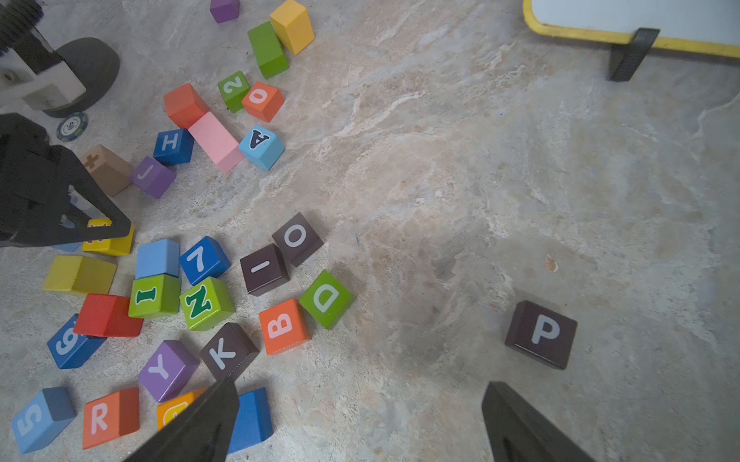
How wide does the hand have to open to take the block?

The block: about 3.5 cm.

